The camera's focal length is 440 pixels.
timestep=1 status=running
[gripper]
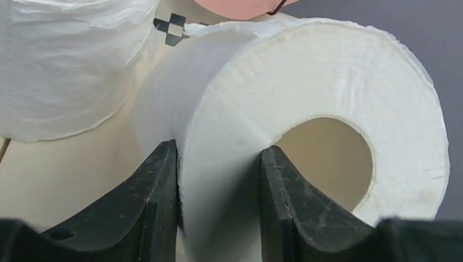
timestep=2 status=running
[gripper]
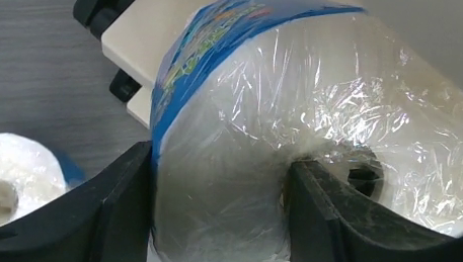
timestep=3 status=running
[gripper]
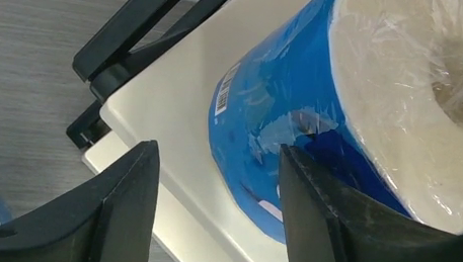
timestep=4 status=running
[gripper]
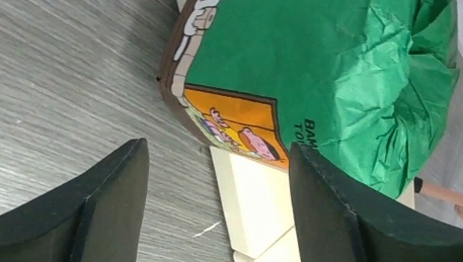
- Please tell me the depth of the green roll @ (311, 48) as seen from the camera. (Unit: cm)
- Roughly 16.6 centimeters from the viewpoint.
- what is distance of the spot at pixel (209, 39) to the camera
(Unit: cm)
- Around 20.3 centimeters.
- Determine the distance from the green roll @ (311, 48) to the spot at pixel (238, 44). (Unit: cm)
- Around 3.7 centimeters.
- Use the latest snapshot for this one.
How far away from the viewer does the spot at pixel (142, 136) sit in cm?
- 26.7 centimeters or so.
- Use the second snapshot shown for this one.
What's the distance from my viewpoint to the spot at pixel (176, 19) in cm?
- It's about 25.1 centimeters away.
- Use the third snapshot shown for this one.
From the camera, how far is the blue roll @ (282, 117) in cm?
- The depth is 15.7 centimeters.
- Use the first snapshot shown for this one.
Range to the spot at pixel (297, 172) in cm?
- Somewhere near 11.4 centimeters.
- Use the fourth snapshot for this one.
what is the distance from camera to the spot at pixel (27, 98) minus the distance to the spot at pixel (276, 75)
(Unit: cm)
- Close to 4.1 centimeters.
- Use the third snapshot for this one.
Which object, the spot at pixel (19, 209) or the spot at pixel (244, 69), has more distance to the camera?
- It would be the spot at pixel (19, 209).
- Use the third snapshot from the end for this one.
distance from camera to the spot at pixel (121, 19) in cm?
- Somewhere near 24.5 centimeters.
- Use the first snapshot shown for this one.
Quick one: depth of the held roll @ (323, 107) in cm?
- Around 14.2 centimeters.
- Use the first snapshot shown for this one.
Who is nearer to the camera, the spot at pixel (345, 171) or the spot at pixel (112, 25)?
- the spot at pixel (345, 171)
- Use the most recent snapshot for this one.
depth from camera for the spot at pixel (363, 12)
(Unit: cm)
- Roughly 15.8 centimeters.
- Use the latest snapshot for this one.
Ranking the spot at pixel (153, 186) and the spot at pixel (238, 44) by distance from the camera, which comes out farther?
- I'd go with the spot at pixel (153, 186).
